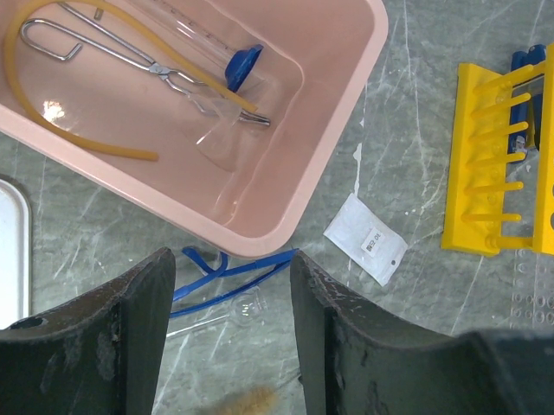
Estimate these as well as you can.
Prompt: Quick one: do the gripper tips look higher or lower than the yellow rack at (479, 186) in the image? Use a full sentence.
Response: The gripper tips are lower in the image.

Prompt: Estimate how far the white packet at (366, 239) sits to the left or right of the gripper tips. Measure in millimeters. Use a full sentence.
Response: The left-right offset of the white packet at (366, 239) with respect to the end effector is 136mm right.

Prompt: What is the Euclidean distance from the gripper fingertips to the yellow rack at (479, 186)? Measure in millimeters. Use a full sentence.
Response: The separation between the fingertips and the yellow rack measures 409mm.

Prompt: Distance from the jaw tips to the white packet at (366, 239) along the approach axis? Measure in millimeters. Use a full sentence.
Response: Only counting the approach direction, the white packet at (366, 239) is forward of the fingertip plane by 155mm.

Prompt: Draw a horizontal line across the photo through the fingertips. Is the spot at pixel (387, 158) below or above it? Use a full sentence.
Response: The spot at pixel (387, 158) appears above the fingertips in the photo.

